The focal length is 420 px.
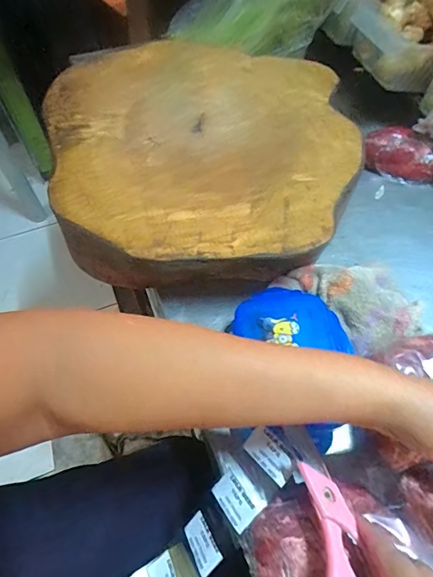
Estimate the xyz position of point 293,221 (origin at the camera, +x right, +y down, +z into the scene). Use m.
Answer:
(0.081, -0.071, 0.436)

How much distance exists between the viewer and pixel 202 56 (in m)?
0.618

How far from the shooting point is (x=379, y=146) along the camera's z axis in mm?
592

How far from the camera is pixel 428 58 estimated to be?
584 millimetres

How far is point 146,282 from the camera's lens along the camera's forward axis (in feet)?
1.581

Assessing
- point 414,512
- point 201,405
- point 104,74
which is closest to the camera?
point 201,405

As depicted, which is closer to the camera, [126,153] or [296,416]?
[296,416]

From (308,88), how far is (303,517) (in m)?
0.513

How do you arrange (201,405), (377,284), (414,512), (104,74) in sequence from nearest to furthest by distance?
(201,405) < (414,512) < (377,284) < (104,74)

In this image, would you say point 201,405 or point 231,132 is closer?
point 201,405

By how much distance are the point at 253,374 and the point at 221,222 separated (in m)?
0.204

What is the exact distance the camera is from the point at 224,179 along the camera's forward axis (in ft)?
1.539

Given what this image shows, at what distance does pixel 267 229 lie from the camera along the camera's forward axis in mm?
430

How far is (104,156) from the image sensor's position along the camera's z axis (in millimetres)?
485

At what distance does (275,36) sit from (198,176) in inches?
12.26

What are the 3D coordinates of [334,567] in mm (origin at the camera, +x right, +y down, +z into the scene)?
(80, 189, 288)

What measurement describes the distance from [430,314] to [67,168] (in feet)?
1.492

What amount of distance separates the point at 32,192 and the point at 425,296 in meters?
1.333

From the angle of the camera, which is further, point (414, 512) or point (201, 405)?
point (414, 512)

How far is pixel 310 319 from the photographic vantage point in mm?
437

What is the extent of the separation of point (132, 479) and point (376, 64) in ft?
2.189

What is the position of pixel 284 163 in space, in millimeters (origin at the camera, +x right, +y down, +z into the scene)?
(80, -146, 484)

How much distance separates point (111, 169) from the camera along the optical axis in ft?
1.551
